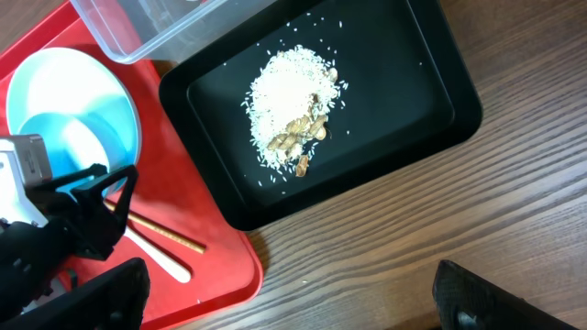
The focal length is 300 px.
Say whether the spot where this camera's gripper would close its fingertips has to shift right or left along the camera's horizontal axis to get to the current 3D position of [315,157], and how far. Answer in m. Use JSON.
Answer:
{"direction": "right", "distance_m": 0.027}

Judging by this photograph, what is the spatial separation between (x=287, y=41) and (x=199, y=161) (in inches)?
6.15

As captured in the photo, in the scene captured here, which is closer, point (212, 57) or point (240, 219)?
point (212, 57)

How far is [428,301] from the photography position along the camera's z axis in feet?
1.114

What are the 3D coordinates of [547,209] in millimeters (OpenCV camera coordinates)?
(256, 45, 294)

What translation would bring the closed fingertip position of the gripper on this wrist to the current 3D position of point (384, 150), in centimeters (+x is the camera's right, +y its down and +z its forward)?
(9.8, -4.9, 21.5)

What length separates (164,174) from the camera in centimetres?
36.8

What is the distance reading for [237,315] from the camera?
0.396 meters

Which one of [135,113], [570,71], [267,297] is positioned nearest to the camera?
[570,71]

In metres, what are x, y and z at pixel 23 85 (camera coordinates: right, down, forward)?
(-0.333, -0.098, 0.367)

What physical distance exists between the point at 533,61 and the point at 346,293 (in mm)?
307

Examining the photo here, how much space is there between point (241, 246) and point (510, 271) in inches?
11.84

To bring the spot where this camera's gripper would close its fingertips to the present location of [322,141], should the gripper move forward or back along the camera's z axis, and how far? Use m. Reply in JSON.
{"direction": "forward", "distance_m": 0.225}

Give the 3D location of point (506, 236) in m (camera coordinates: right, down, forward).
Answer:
(0.225, 0.075, 0.307)

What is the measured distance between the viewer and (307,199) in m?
0.326

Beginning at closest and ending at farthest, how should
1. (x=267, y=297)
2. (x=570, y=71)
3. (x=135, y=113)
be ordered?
(x=570, y=71), (x=135, y=113), (x=267, y=297)

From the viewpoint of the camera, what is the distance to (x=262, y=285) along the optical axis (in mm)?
377

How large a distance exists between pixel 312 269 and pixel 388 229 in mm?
104

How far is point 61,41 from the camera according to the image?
0.354m

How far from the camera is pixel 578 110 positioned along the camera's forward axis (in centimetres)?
27.1

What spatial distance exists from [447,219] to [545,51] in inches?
7.06

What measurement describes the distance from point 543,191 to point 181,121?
375 mm

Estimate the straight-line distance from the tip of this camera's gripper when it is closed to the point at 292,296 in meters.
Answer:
0.307

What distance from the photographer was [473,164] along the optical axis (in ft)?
0.979

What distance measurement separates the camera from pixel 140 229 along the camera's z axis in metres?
0.394

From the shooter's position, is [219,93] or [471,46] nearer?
[471,46]
